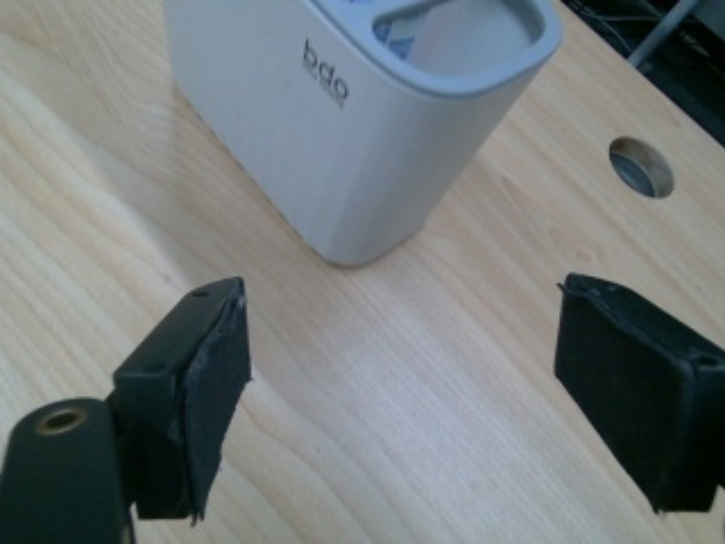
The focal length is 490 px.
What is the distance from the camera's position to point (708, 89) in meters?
1.673

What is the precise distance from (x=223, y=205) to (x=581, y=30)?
31.8 cm

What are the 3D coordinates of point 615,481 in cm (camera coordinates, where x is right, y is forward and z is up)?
(11.2, 21.7, -9.3)

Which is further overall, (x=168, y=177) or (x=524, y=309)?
(x=524, y=309)

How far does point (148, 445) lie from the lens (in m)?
0.066

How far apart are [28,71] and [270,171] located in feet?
0.424

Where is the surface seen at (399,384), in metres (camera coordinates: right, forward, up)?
(0.016, 0.210, -0.048)

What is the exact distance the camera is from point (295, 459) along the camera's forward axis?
0.185m

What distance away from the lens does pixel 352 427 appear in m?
0.196

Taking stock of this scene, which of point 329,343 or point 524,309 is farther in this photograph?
point 524,309

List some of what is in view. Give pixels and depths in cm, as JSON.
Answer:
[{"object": "white holder", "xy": [361, 125], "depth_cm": 14.7}]

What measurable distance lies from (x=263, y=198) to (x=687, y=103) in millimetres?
1839

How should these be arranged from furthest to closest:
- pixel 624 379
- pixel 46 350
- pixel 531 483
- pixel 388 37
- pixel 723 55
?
pixel 723 55 → pixel 531 483 → pixel 46 350 → pixel 388 37 → pixel 624 379

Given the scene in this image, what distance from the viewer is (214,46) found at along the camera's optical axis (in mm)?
192

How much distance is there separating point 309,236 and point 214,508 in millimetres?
111

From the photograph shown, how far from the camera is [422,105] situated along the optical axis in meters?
0.133

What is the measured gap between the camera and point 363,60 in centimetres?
13.0

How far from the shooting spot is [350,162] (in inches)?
6.41
